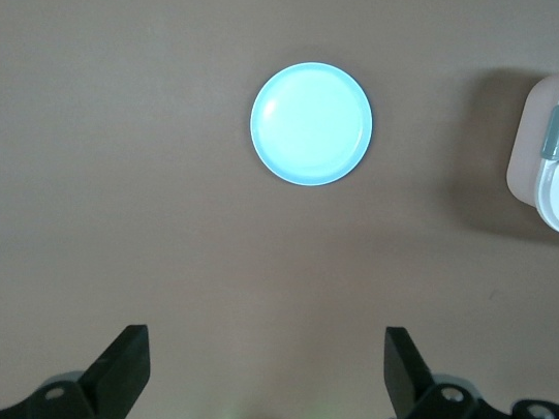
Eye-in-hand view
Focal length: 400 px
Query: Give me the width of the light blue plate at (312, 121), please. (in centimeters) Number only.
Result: 18.5
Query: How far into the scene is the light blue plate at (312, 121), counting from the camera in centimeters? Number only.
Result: 62.3
